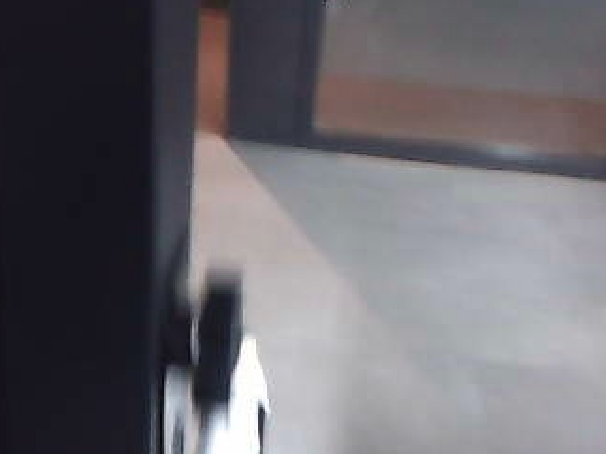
**Kindly provide the distance between the point at (221, 112) and the point at (499, 294).
[A] 19.0 ft
[B] 10.8 ft
[C] 6.1 ft
[D] 3.5 ft**
D

**Kindly provide the distance between the point at (108, 0) and the point at (462, 285).
[A] 6.5 ft
[B] 13.9 ft
[C] 9.5 ft**
A

**Kindly provide the distance between the point at (424, 104) and the point at (597, 147).
[A] 1.8 ft
[B] 1.0 ft**
A

**How far does the point at (424, 104) lie from the point of view of this shot?
[A] 15.8 ft
[B] 4.4 ft
[C] 29.7 ft
[D] 8.4 ft**
D

**Find the distance between the point at (597, 147) and the camera.
[A] 14.5 ft
[B] 8.5 ft**
B

**From where this photo was taken, how far away is the point at (499, 294)?
[A] 6.6 ft
[B] 3.0 ft
[C] 9.8 ft
[D] 4.4 ft**
A

**How far from the camera would you say the point at (108, 0) is?
[A] 0.1 ft
[B] 0.8 ft
[C] 0.4 ft
[D] 0.2 ft**
C

**Can you tell if the point at (162, 42) is more than 0.2 ft away from the camera?
[A] Yes
[B] No**
A

